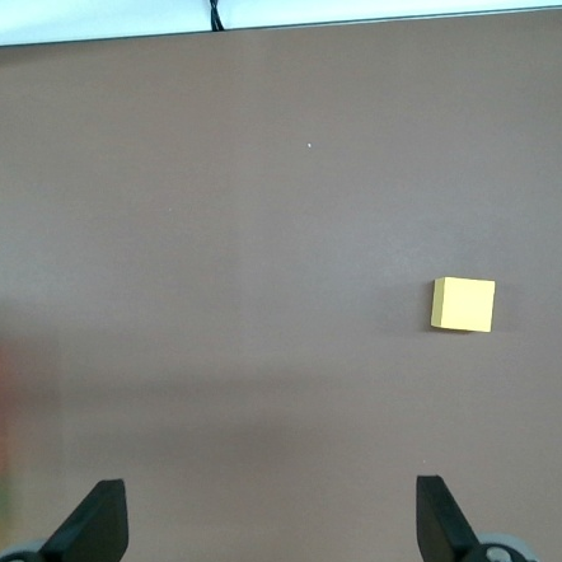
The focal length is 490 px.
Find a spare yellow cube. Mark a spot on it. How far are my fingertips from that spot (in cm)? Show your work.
Where the fingertips would meet: pixel (272, 486), depth ≈ 16.4 cm
Spare yellow cube: pixel (463, 305), depth ≈ 59.8 cm
Forward = object depth - fingertip depth = 59.8 - 16.4 = 43.4 cm
Right of the fingertips ≈ 20.4 cm
Down from the fingertips ≈ -6.1 cm
Straight-line distance = √(forward² + right² + down²) = √(43.4² + 20.4² + (-6.1)²) = 48.3 cm
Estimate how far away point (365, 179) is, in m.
0.66
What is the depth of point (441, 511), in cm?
12.5
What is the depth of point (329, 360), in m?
0.67
